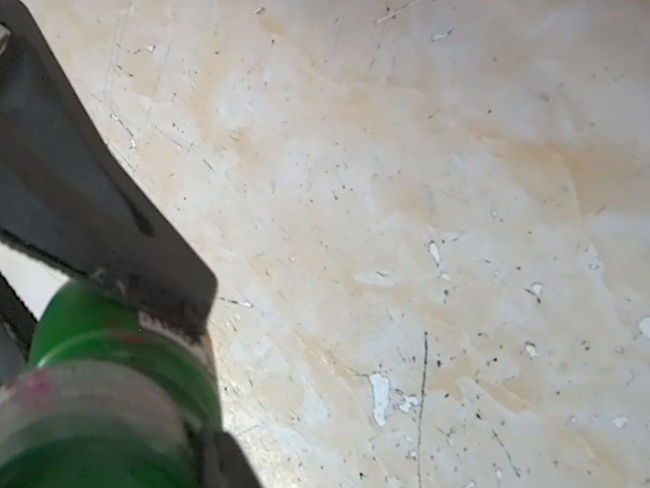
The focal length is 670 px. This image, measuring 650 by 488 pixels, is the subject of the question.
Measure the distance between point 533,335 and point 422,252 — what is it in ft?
0.163

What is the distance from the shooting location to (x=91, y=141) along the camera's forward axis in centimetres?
12.8

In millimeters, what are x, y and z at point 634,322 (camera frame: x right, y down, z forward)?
(112, 24, 339)

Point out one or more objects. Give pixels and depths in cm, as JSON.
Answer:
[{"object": "jar", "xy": [75, 325], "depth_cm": 10.5}]

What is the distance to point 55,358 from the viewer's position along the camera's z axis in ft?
0.330

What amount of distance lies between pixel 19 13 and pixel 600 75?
263 millimetres

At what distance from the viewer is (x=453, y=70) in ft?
1.089

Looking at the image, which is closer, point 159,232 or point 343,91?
point 159,232

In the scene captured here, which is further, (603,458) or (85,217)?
(603,458)

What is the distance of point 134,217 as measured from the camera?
0.386 ft

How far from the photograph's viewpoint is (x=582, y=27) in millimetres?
327

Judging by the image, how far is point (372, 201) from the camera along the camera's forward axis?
341 millimetres

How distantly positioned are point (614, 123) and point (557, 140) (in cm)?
2.1

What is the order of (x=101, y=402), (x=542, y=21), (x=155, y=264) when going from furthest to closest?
(x=542, y=21)
(x=155, y=264)
(x=101, y=402)

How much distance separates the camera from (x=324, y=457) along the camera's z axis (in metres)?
0.355

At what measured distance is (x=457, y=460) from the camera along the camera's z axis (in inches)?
13.80

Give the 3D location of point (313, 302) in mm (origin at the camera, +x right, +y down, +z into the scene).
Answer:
(-9, 25, 348)

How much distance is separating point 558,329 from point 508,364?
0.024m
